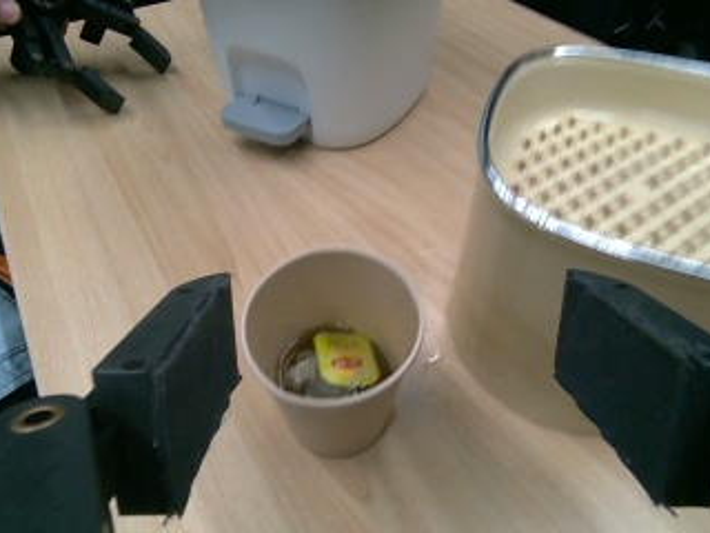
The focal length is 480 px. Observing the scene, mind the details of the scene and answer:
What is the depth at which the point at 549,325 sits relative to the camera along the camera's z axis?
196 mm

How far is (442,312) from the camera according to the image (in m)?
0.29

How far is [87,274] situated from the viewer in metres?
0.31

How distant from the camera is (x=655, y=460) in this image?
0.07 metres

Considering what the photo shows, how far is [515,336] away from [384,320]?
5.9 centimetres

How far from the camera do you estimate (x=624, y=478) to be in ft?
0.76

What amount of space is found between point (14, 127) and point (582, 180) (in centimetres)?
45.5

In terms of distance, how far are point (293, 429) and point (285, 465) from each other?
0.03 m

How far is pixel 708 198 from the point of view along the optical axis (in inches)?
8.02

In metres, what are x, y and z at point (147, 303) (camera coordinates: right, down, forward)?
(-0.127, 0.022, 0.295)

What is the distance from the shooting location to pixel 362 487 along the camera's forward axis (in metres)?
0.23

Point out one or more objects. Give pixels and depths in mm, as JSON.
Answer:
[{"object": "small brown paper cup", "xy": [333, 345], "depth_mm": 235}]

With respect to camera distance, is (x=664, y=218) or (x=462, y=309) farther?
(x=462, y=309)

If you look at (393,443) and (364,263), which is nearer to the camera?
(364,263)

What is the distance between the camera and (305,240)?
331mm

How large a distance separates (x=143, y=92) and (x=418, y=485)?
42.3cm

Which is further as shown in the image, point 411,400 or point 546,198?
point 411,400

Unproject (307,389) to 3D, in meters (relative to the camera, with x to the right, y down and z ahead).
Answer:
(-0.022, 0.057, 0.223)
